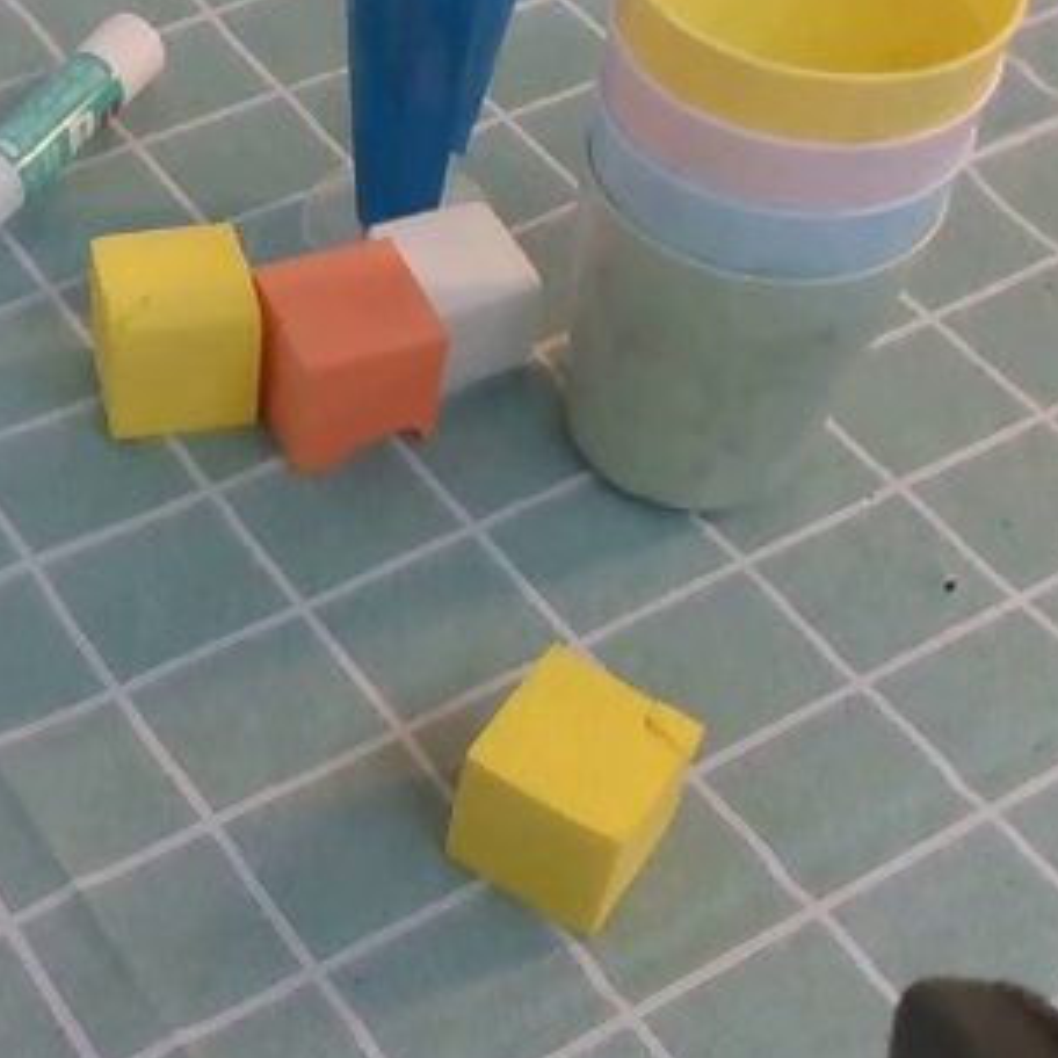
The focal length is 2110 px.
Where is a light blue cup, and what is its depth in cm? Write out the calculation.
Pixel: (749, 241)
Edges: (594, 170), (917, 244)
Apparent size = √((917 - 594)² + (244 - 170)²) = 331 px
Physical size ≈ 6.6 cm
Distance from the camera = focal length × physical size / apparent size = 2110 × 6.6 / 331 = 42.1 cm
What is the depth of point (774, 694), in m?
0.47
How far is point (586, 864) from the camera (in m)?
0.41
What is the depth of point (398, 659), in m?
0.47
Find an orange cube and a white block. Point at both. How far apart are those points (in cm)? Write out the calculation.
Orange cube: pixel (356, 332), depth ≈ 48.0 cm
White block: pixel (464, 259), depth ≈ 50.6 cm
Gap in the image plane ≈ 3.4 cm
Depth gap = 50.6 - 48.0 = 2.6 cm
Straight-line distance = √(gap in the image plane² + depth gap²) = √(3.4² + 2.6²) = 4.3 cm
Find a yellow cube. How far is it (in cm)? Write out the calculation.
Pixel: (572, 781)
Edges: (509, 894), (628, 685)
Apparent size = √((628 - 509)² + (894 - 685)²) = 241 px
Physical size ≈ 4.8 cm
Distance from the camera = focal length × physical size / apparent size = 2110 × 4.8 / 241 = 42.0 cm
